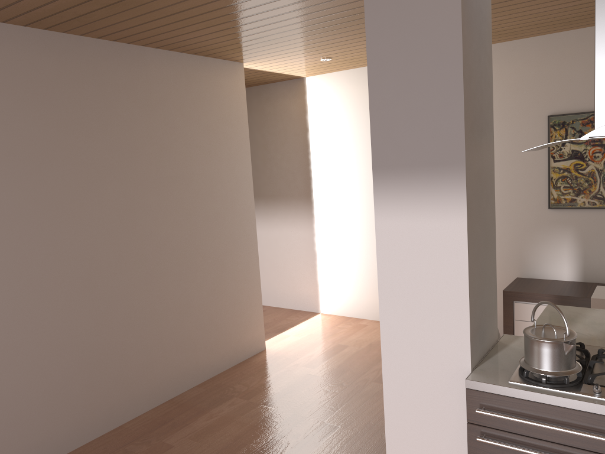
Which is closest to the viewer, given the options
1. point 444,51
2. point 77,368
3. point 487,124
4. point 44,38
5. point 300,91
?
point 444,51

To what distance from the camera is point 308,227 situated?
240 inches

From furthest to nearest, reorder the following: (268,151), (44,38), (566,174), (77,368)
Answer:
(268,151)
(566,174)
(77,368)
(44,38)

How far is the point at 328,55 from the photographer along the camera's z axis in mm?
4685

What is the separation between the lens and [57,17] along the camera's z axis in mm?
3011

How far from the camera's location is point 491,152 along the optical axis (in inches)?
90.4

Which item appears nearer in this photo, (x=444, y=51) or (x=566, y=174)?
(x=444, y=51)

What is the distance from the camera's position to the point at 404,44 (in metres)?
2.08

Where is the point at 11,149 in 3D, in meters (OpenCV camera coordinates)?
(-1.72, -0.46, 3.10)

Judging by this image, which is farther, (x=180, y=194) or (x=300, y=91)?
(x=300, y=91)

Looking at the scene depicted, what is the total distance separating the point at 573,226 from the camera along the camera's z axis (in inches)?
177

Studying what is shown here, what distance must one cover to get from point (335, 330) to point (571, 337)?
368cm

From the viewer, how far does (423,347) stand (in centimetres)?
222

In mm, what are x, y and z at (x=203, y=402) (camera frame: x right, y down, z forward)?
(-760, 1350, 4024)

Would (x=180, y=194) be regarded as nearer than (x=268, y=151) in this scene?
Yes

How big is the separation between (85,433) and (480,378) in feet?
8.96

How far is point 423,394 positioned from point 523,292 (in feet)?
7.90

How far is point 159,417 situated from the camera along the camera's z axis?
151 inches

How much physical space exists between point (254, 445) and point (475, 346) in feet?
6.00

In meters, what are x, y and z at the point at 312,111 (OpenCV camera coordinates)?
(0.11, -1.28, 5.83)

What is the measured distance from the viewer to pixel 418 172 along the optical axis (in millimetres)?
2122

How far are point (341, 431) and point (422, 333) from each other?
157 cm

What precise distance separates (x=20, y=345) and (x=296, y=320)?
325 centimetres
